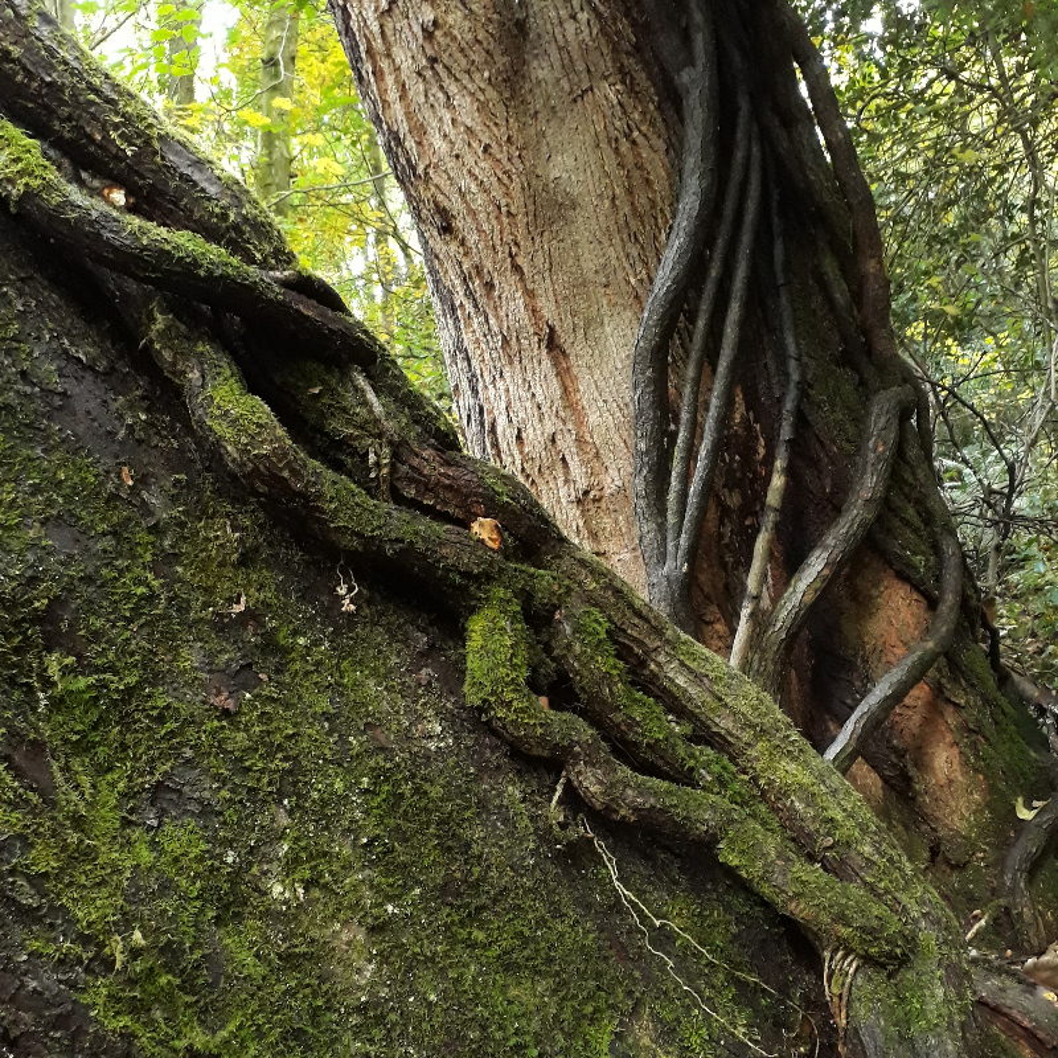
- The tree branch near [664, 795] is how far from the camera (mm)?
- 1196 millimetres
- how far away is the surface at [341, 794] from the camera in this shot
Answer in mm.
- 1072 millimetres
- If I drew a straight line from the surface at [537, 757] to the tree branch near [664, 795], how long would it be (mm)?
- 142 millimetres
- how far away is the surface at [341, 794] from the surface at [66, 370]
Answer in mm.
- 491 millimetres
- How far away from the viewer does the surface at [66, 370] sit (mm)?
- 1107 millimetres
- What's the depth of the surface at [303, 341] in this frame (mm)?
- 1261 millimetres
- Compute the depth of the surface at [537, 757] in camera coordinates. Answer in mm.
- 1181 millimetres
